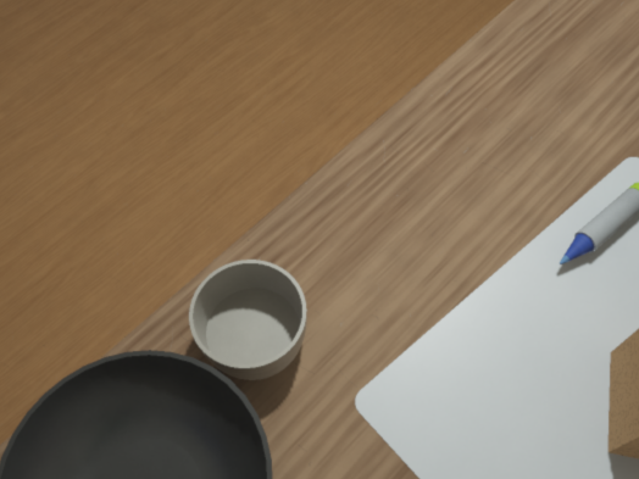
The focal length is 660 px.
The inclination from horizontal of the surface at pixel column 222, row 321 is 0°.
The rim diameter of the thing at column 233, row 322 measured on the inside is 0.066 m.
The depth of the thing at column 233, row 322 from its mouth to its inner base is 0.032 m.
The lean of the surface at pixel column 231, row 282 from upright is 5°.
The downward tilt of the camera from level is 61°.
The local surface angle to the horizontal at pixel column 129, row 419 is 32°.
